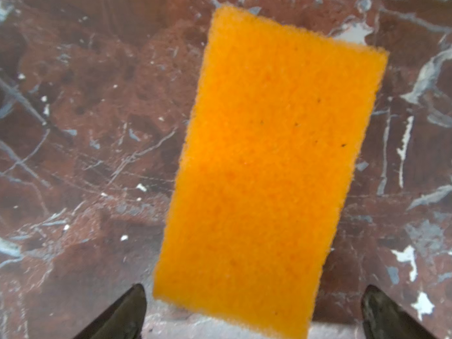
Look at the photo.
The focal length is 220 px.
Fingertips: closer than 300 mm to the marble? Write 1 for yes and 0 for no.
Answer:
1
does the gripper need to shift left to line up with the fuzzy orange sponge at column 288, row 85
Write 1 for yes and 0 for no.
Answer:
0
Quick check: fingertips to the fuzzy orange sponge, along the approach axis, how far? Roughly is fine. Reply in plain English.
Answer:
Roughly 31 mm.
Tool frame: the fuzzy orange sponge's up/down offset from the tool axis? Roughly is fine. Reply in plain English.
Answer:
Go 76 mm up.
